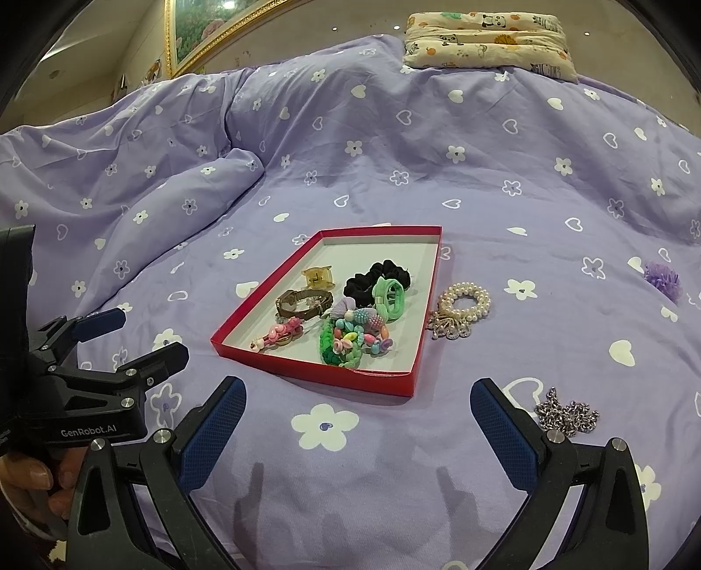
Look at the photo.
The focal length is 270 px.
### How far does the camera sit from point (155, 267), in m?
0.497 m

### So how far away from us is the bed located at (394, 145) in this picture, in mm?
532 mm

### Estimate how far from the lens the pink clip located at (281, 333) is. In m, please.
0.267 m

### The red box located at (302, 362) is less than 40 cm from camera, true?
yep

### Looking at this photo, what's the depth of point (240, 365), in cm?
22.4 cm

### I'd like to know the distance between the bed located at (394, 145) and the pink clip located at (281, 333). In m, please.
0.494 m

